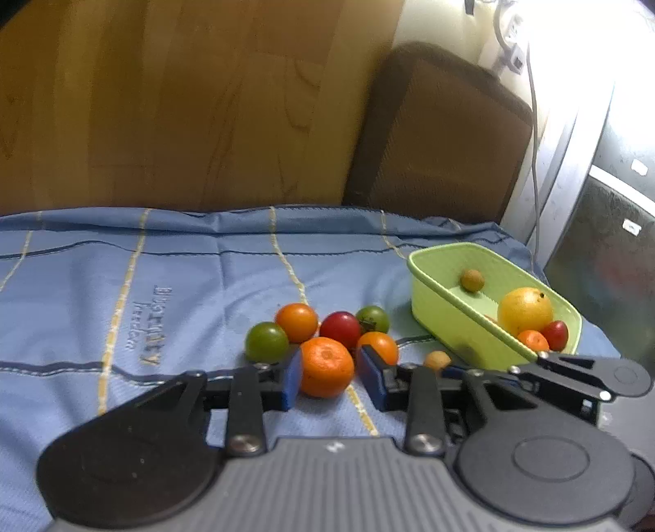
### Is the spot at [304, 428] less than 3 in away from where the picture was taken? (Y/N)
N

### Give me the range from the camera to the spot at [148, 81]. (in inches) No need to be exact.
approximately 9 in

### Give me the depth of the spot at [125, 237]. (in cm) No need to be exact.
approximately 27 cm

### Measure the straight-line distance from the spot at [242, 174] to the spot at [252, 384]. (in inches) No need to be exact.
approximately 12 in

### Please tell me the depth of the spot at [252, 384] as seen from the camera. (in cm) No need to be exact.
approximately 9 cm

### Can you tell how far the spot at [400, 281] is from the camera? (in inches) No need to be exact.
approximately 13 in

